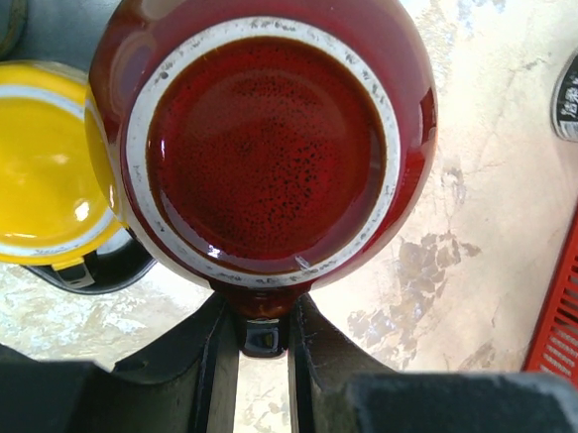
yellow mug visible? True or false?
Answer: True.
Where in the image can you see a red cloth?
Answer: I don't see any red cloth in this image.
